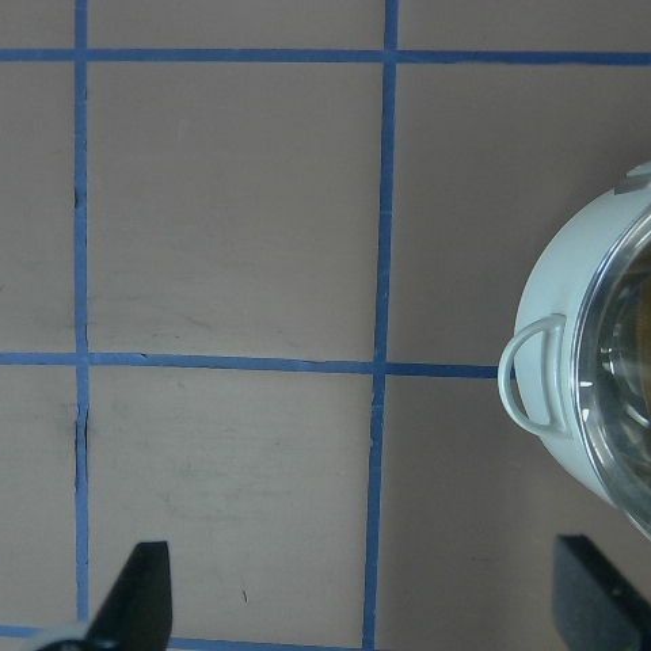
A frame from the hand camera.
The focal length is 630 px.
end effector lateral offset to the pot @ (x=554, y=285): right 14 centimeters
the pot @ (x=554, y=285) up/down from approach axis (gripper frame): up 6 centimeters
depth to the pot @ (x=554, y=285): 40 centimeters
